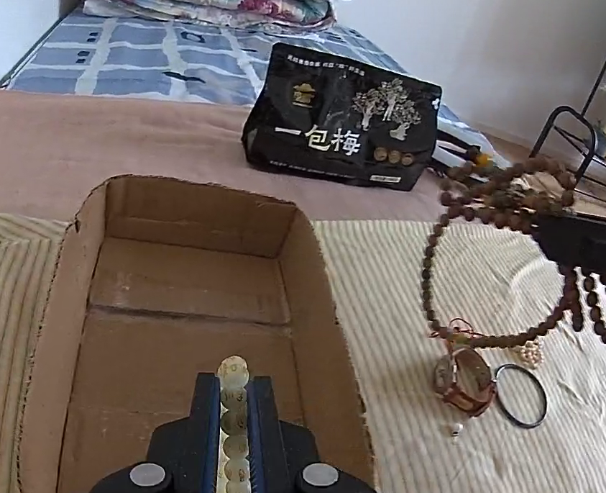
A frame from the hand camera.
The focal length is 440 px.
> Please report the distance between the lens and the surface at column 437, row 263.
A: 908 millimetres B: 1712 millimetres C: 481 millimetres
C: 481 millimetres
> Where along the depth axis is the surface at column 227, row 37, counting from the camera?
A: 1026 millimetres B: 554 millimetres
A: 1026 millimetres
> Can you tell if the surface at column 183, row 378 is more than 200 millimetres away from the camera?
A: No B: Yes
B: Yes
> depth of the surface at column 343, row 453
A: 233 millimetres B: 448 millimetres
A: 233 millimetres
